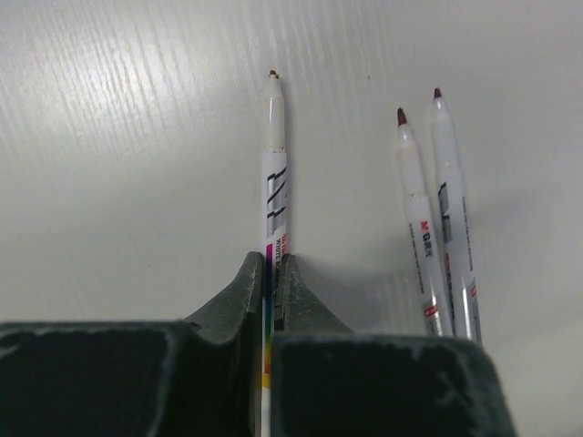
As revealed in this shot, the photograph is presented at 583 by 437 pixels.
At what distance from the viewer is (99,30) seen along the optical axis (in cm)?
13.6

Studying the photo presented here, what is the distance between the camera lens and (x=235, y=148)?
0.143m

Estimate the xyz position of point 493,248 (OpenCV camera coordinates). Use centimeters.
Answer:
(8.6, 1.2, 15.1)

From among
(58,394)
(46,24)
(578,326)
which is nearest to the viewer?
(58,394)

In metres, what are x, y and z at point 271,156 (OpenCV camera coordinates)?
(-0.007, -0.025, 0.139)

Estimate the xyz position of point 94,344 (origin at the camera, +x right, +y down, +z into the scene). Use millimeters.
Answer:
(-18, 11, 32)

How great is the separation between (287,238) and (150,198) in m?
0.059

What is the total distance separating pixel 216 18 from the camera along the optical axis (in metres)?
0.136

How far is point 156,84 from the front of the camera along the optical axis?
0.139 meters

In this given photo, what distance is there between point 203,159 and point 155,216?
3.1 cm

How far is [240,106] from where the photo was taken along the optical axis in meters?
0.141

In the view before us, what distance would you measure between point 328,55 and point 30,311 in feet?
0.543

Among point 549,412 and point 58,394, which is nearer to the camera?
point 58,394

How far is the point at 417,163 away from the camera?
142 mm

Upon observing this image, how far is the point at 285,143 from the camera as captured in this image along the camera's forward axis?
143mm

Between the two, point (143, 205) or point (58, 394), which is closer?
point (58, 394)

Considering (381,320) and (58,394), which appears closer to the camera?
(58,394)

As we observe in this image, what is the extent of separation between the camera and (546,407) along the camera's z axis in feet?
0.534

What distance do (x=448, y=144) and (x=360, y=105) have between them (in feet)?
0.126

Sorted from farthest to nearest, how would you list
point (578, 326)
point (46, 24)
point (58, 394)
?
1. point (578, 326)
2. point (46, 24)
3. point (58, 394)

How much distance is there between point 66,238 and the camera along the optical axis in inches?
5.85

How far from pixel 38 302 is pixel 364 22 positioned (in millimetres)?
179

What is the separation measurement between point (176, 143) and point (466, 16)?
0.407ft
